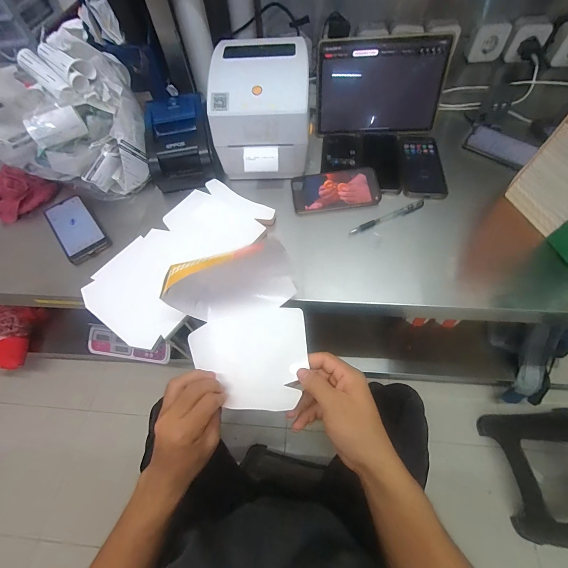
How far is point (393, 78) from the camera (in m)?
0.580
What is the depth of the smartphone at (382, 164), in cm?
57.3
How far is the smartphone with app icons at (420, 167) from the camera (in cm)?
57.8
